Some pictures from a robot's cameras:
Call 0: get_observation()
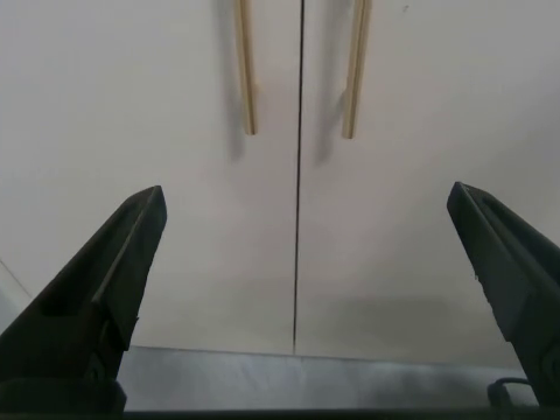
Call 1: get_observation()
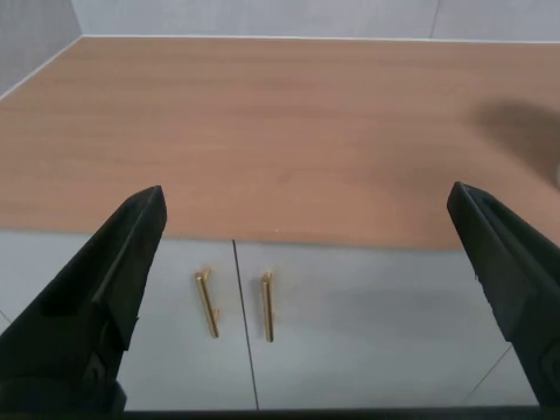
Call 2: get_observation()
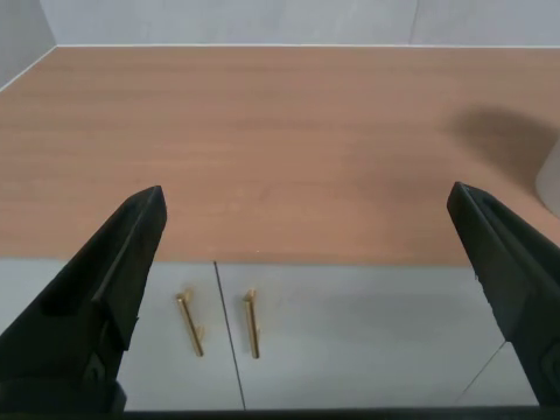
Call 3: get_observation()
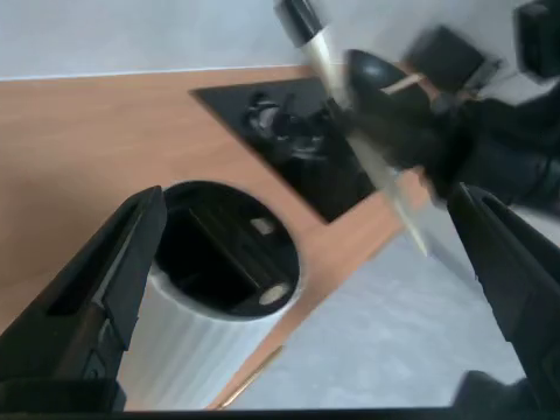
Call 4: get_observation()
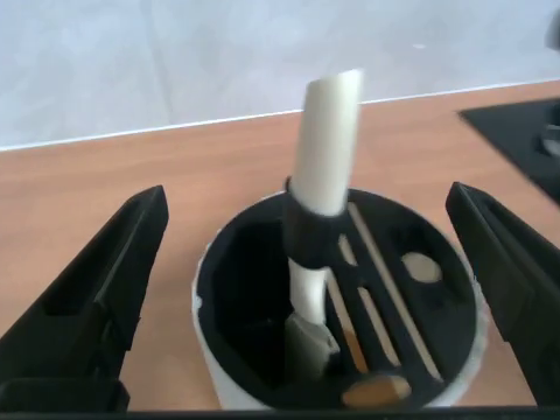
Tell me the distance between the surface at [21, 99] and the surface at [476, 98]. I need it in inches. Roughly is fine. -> 34 inches
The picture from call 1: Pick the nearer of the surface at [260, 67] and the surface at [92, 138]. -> the surface at [92, 138]
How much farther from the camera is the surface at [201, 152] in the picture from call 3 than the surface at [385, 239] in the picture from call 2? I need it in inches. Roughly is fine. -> 11 inches
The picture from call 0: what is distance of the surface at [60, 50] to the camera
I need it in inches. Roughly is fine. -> 11 inches
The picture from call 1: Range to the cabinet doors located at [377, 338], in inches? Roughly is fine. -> 23 inches
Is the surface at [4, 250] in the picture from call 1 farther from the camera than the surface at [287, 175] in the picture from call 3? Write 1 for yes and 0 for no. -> 0
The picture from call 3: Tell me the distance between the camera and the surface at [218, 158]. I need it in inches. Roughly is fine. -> 28 inches
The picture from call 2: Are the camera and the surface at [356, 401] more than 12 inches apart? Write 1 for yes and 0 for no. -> 1
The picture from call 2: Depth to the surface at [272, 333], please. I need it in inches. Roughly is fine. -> 21 inches
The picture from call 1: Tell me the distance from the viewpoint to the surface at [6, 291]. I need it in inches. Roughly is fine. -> 21 inches
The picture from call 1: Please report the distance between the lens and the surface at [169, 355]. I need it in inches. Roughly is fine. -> 27 inches
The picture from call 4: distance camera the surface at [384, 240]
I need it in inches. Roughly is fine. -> 8 inches
